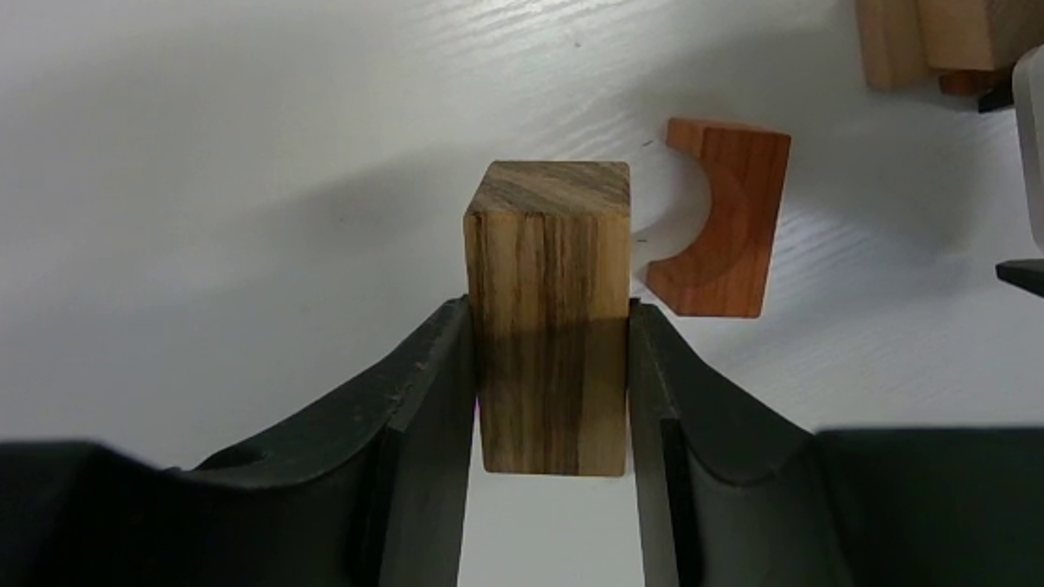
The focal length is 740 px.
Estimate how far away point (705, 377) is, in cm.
10.0
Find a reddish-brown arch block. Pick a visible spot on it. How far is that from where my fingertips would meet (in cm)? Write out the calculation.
Where the fingertips would meet: pixel (551, 319), depth ≈ 14.9 cm
Reddish-brown arch block: pixel (716, 278), depth ≈ 23.3 cm
Ahead = object depth - fingertip depth = 23.3 - 14.9 = 8.4 cm
Right of the fingertips ≈ 4.9 cm
Down from the fingertips ≈ -0.3 cm
Straight-line distance = √(ahead² + right² + down²) = √(8.4² + 4.9² + (-0.3)²) = 9.7 cm
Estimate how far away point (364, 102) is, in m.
0.217
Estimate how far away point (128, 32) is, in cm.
19.7
